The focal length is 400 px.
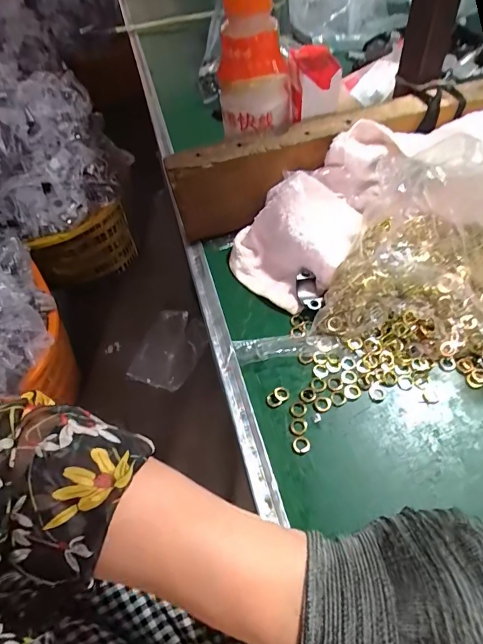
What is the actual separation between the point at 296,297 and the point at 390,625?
0.242 meters

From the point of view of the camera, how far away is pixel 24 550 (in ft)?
0.747

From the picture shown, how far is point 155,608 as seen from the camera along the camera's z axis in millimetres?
355

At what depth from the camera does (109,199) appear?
4.056 ft

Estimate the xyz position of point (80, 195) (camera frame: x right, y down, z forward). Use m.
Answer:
(-0.489, -0.386, 1.218)

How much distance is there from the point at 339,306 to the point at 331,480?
14.0 cm

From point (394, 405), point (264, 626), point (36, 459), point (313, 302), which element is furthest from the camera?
point (313, 302)

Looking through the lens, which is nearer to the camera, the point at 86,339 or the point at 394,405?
the point at 394,405

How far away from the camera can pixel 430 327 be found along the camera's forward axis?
320 millimetres

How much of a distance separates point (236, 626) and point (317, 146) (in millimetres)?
360

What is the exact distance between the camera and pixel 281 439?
302mm

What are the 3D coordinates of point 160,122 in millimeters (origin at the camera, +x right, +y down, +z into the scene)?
(-109, -270, 535)

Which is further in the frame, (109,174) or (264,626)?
(109,174)

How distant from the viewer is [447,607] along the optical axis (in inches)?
7.40

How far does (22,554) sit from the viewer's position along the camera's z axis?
228mm

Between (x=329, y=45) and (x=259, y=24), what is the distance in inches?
13.55

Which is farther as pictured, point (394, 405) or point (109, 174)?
point (109, 174)

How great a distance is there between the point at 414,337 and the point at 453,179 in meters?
0.126

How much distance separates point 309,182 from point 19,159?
1.070m

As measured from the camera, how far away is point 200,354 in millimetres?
1152

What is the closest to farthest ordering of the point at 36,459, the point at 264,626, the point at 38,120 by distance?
the point at 264,626, the point at 36,459, the point at 38,120

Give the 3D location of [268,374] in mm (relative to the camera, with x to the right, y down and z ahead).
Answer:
(23, 44, 332)

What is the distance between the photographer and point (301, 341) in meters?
0.344
